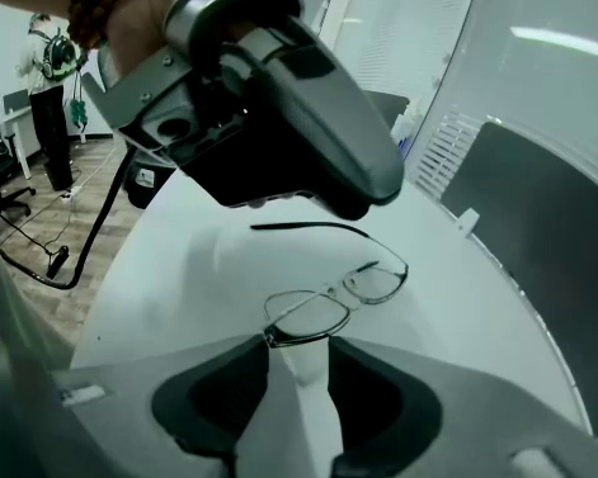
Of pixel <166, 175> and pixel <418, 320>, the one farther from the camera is pixel <166, 175>.
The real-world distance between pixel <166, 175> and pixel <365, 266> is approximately 0.619 m.
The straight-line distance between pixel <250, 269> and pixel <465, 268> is 0.334 m.
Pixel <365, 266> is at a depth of 0.198 m.
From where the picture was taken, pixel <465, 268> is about 0.259 m away.
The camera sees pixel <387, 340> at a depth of 0.138 m.
